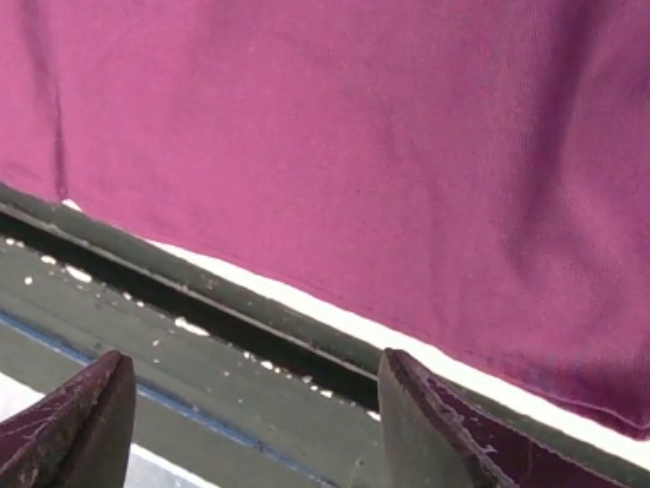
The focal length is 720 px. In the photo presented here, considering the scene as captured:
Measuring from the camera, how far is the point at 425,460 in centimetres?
10.8

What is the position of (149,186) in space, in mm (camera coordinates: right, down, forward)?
(-71, -23, 288)

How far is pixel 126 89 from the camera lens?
264mm

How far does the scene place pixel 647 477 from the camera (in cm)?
27.9

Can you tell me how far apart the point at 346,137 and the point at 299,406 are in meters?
0.147

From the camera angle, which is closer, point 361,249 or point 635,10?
point 635,10

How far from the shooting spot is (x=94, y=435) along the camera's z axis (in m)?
0.110

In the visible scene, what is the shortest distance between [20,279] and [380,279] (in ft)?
0.673

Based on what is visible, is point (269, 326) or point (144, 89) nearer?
point (144, 89)

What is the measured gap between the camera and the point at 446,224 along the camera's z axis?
0.799 feet

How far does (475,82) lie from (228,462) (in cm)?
25.4

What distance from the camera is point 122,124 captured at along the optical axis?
27.5 centimetres

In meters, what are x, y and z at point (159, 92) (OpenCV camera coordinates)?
(-0.060, -0.055, 0.259)

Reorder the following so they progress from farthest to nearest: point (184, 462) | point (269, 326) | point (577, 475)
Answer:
point (184, 462), point (269, 326), point (577, 475)

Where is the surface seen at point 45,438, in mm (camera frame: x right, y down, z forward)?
(-37, 26, 92)

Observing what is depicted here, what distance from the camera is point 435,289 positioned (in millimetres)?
262

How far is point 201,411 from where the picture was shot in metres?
0.369

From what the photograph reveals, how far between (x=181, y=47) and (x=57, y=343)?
210 mm

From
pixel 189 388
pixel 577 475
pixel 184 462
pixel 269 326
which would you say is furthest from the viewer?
pixel 184 462

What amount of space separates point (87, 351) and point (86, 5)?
0.198m

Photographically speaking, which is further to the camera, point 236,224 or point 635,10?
point 236,224

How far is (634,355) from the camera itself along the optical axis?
24.2 cm

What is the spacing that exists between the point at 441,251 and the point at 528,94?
6.4 cm
